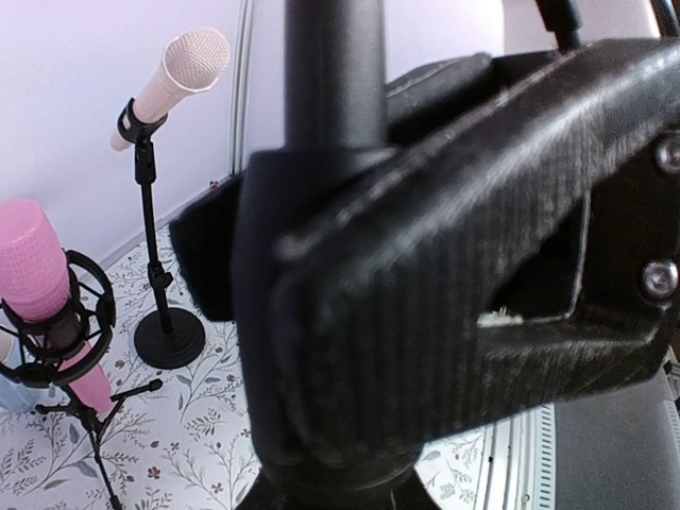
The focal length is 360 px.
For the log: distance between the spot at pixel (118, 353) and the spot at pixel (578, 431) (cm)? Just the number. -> 74.2
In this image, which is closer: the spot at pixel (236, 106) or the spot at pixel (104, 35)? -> spot at pixel (104, 35)
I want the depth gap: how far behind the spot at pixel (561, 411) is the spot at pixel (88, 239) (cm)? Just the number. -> 8.0
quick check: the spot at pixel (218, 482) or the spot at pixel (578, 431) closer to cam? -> spot at pixel (218, 482)
